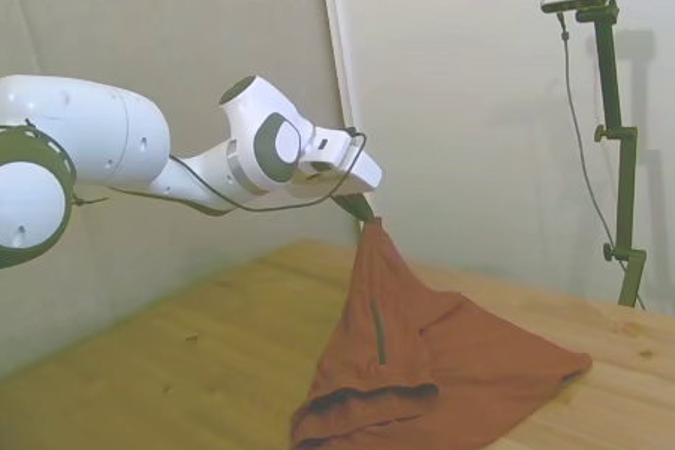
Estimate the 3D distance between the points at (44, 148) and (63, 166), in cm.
2.1
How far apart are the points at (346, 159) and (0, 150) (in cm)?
51.7
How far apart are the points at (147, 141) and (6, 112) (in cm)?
13.2
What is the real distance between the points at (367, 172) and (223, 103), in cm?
24.1
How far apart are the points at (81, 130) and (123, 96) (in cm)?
7.1
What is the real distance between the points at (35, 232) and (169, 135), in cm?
21.8
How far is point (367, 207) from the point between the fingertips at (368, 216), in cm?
2.7
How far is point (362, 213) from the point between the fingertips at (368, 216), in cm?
3.0
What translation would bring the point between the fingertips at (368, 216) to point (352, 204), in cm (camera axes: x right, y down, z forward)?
-2.7, -2.4, -4.2
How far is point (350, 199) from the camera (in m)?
1.022
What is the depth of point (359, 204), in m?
1.036
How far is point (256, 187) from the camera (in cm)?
83.6
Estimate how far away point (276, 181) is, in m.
0.830
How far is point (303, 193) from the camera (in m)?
1.052
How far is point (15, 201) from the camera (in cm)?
45.4
